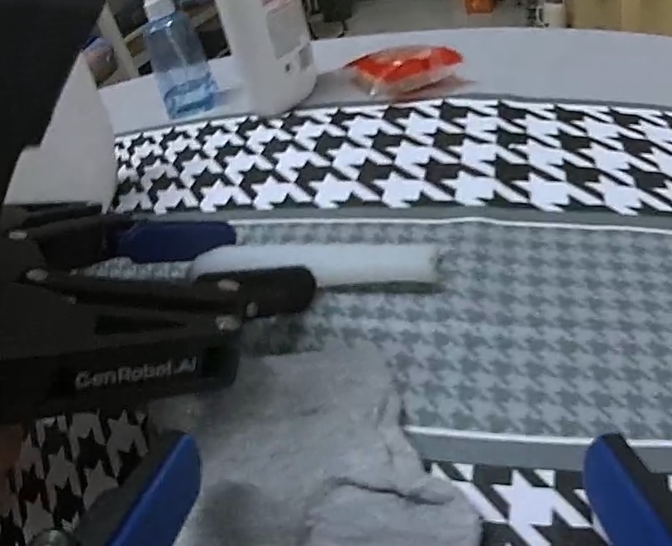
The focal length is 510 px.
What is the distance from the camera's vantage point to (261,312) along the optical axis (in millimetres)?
179

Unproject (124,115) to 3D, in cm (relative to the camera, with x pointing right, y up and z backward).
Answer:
(-21.2, 15.6, -45.6)

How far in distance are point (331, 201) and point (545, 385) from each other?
0.145 metres

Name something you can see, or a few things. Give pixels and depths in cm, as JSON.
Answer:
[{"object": "stick", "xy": [374, 268], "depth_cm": 19.9}, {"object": "grey sock", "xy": [332, 495], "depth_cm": 13.1}]

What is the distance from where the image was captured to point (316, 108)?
348 mm

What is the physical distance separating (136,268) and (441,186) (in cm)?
16.3

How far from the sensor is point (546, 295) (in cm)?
17.9

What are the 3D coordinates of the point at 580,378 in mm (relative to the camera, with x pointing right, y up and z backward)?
(80, -34, -150)

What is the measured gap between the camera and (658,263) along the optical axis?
176 mm

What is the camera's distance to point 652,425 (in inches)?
5.13

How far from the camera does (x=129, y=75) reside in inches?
68.43

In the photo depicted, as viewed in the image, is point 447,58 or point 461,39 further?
point 461,39

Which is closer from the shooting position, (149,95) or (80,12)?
(80,12)

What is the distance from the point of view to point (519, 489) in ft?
0.425

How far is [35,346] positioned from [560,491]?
0.472 ft

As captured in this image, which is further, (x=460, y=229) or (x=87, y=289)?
(x=460, y=229)

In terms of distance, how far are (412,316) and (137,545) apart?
0.429 ft

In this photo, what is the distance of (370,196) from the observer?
25.2 centimetres
